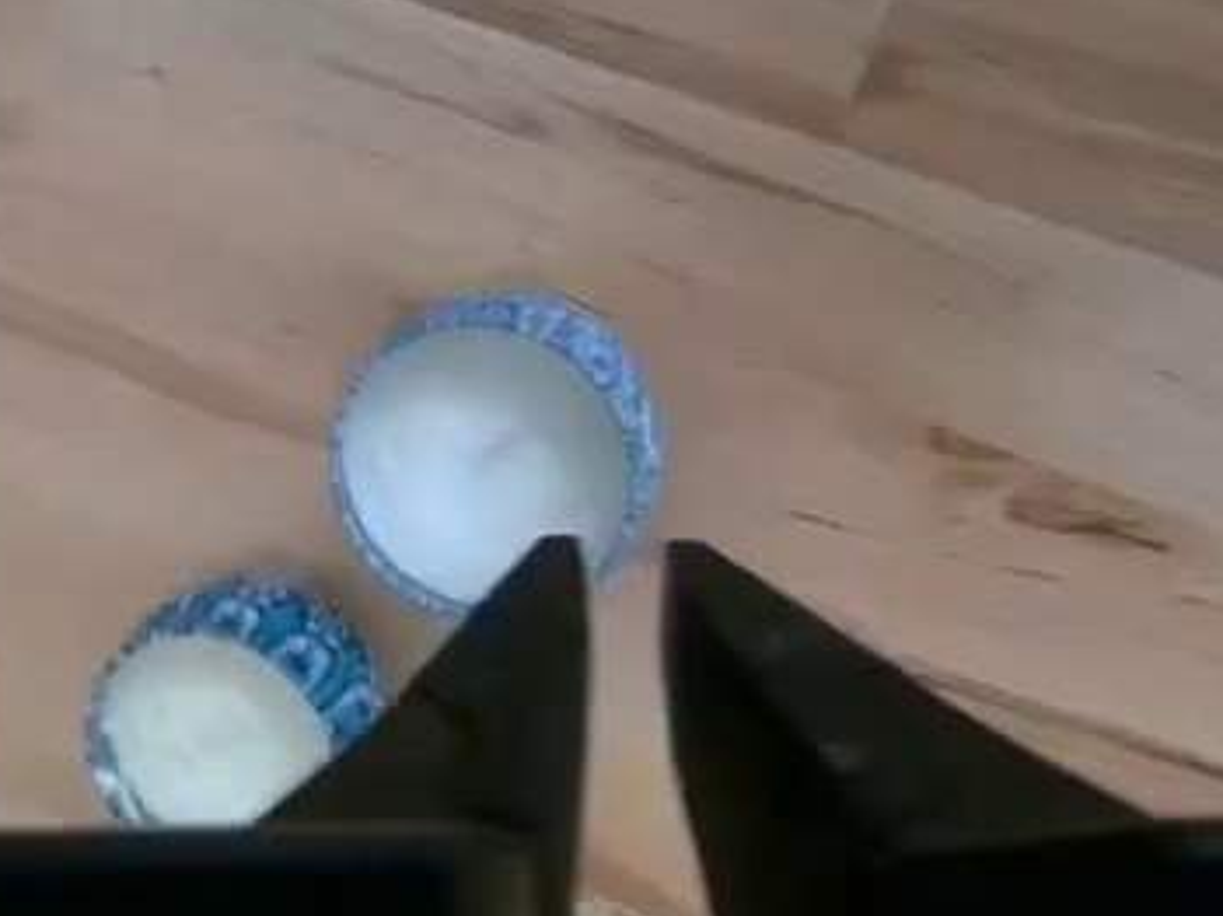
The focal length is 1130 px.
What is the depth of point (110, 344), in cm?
25.8
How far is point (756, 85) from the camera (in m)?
0.219
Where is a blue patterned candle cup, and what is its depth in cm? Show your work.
Location: (497, 442)
Opposite edges: (335, 486), (650, 407)
Apparent span = √((650 − 335)² + (486 − 407)²) = 325 px
Real span ≈ 6.3 cm
Depth = focal length × real span ÷ apparent span = 1130 × 6.3 ÷ 325 = 21.9 cm
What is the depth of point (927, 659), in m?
0.238
